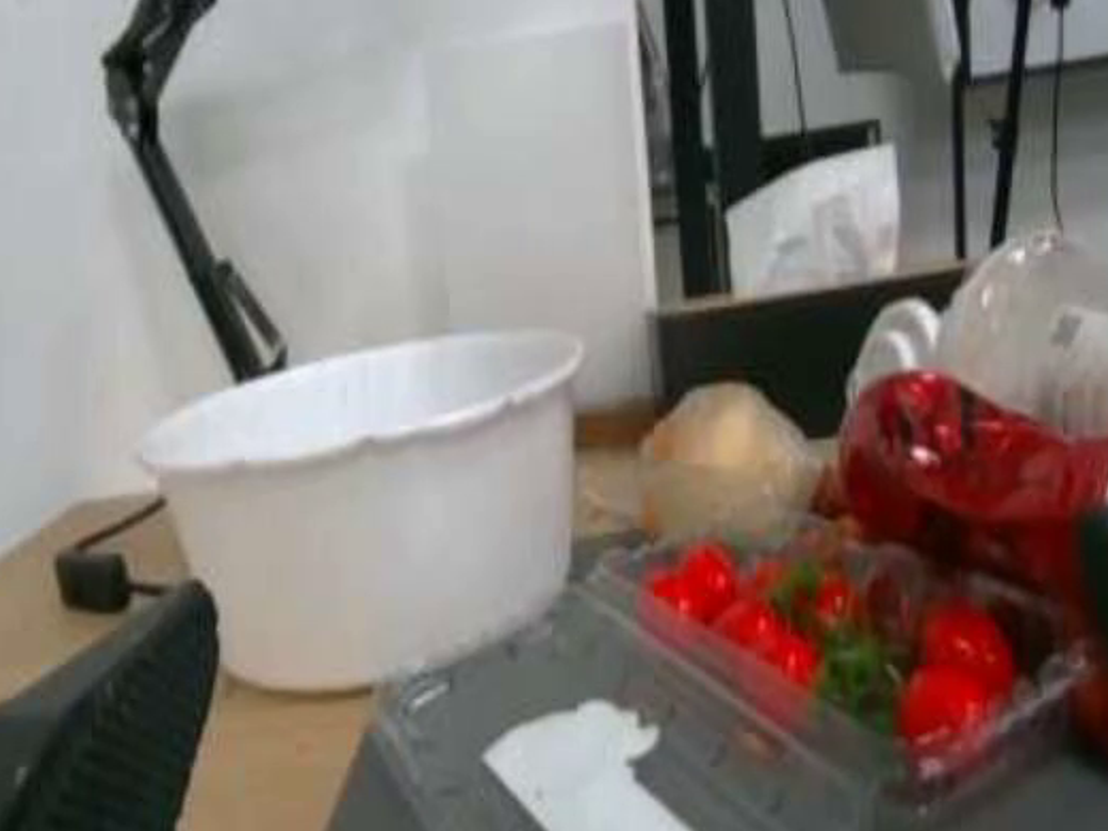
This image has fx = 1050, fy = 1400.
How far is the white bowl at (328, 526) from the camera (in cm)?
48.8
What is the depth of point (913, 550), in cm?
42.3
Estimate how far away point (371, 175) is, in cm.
80.1
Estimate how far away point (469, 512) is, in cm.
46.8
